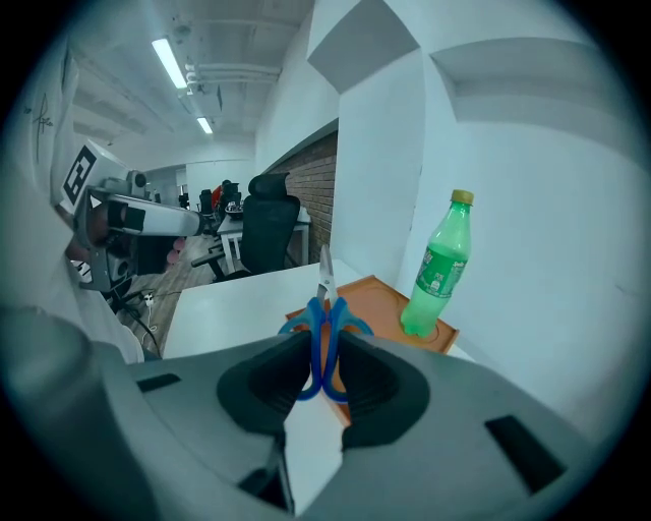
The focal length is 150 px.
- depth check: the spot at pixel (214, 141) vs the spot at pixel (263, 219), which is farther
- The spot at pixel (214, 141) is more distant.
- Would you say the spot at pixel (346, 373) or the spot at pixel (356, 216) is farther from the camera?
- The more distant is the spot at pixel (356, 216).
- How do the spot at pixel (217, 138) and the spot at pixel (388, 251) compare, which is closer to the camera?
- It's the spot at pixel (388, 251).
